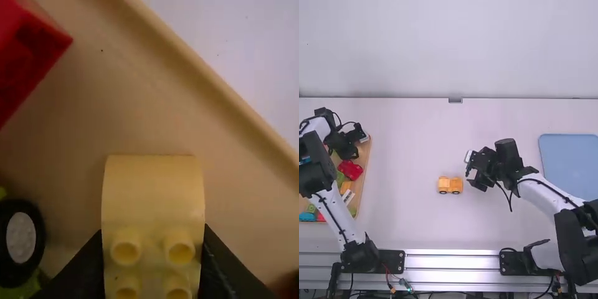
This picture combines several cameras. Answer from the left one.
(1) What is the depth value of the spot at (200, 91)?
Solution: About 83 millimeters
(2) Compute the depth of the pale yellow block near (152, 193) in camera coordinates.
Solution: About 77 millimeters
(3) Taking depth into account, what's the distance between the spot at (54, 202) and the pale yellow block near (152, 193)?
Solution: About 43 millimeters
